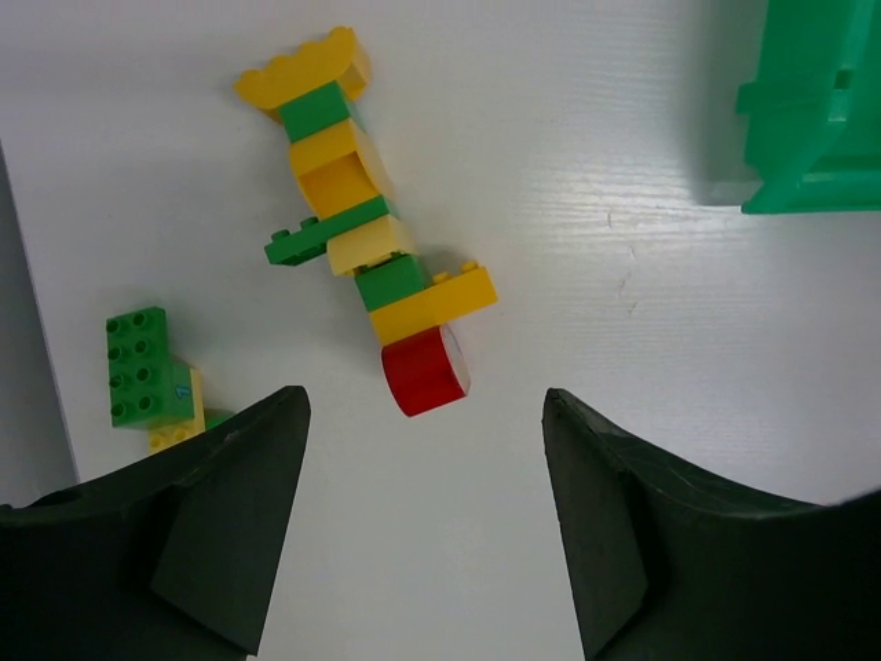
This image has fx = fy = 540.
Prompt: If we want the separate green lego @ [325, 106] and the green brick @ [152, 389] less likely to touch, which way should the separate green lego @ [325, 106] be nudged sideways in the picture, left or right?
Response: right

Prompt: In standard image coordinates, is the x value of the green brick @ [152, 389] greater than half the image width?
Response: no

